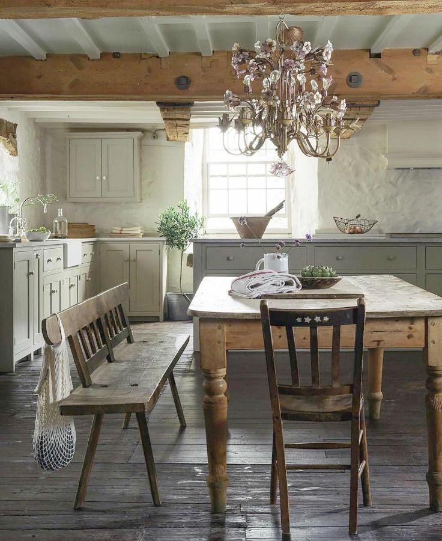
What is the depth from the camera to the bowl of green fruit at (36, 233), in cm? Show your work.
Edges: (25, 235), (50, 233)
Physical span parallel to the image plane ~ 24.6 cm
Apparent span = sqrt((50 - 25)**2 + (235 - 233)**2) = 25 px
Focal length ~ 570 px
Depth = focal length * physical span / apparent span = 570 * 24.6 / 25 = 560.9 cm
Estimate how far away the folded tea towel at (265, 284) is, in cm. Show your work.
Edges: (228, 292), (299, 280)
Physical span parallel to the image plane ~ 38.2 cm
Apparent span = sqrt((299 - 228)**2 + (292 - 280)**2) = 72 px
Depth = focal length * physical span / apparent span = 570 * 38.2 / 72 = 302.4 cm
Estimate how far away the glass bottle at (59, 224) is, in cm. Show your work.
Edges: (60, 207), (60, 238)
Physical span parallel to the image plane ~ 36.3 cm
Apparent span = 238 - 207 = 31 px
Depth = focal length * physical span / apparent span = 570 * 36.3 / 31 = 667.5 cm
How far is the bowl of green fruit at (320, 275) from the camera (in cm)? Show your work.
Edges: (299, 277), (341, 277)
Physical span parallel to the image plane ~ 23.7 cm
Apparent span = 341 - 299 = 42 px
Depth = focal length * physical span / apparent span = 570 * 23.7 / 42 = 321.6 cm
